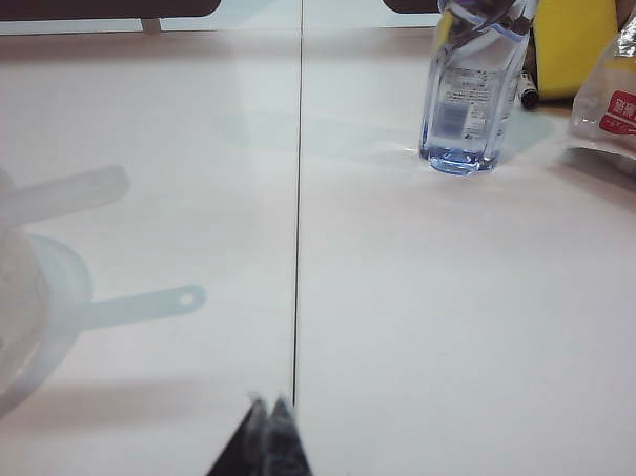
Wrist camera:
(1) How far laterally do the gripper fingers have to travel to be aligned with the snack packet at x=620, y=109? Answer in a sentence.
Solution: In the left-right direction, the snack packet at x=620, y=109 is displaced from the claw by 8.6 inches right.
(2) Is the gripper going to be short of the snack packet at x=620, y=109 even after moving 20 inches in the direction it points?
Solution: no
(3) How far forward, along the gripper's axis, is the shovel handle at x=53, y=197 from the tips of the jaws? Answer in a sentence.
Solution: The gripper's remaining advance to be level with the shovel handle at x=53, y=197 is 9.5 inches.
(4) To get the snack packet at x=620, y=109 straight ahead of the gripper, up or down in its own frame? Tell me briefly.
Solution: Move the gripper down.
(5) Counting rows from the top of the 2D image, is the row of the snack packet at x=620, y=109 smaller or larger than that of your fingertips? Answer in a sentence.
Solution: The row number is smaller for the snack packet at x=620, y=109.
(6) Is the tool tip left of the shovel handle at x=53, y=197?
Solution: no
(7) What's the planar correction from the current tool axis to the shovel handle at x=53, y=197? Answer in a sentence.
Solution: It's 7.4 inches left and 3.3 inches down in the gripper's frame.
